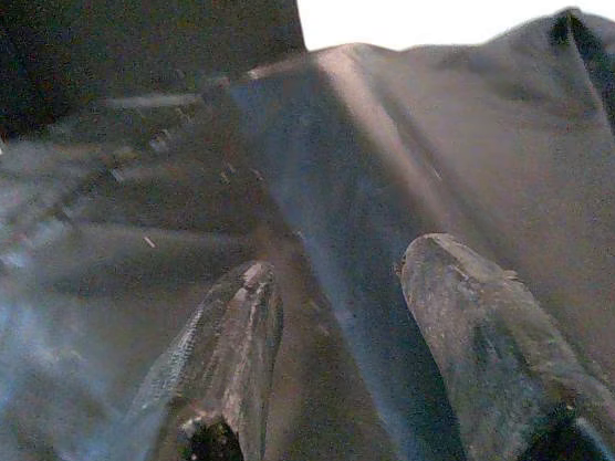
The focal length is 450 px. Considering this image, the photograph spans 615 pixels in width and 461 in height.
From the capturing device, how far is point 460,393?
0.258ft

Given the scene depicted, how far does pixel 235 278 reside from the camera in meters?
0.087

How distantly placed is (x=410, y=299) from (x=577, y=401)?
1.97 inches

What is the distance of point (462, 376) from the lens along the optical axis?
0.253 feet

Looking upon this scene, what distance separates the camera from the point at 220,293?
80mm

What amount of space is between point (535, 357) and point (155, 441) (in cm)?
5.0

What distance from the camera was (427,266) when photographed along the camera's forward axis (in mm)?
91

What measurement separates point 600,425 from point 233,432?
4.6 centimetres

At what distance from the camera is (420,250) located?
3.86 inches

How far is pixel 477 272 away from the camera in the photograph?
0.078 metres

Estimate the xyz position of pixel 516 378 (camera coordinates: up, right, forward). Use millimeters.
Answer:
(-20, 28, 62)

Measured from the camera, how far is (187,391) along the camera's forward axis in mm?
62

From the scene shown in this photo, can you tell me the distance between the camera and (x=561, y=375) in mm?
59

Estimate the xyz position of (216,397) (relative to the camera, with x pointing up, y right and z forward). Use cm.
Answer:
(-2.3, -1.3, 6.3)

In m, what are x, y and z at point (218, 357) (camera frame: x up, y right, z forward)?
(-0.019, -0.013, 0.066)

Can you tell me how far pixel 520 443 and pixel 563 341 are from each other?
0.051ft

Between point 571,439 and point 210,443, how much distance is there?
0.045 meters
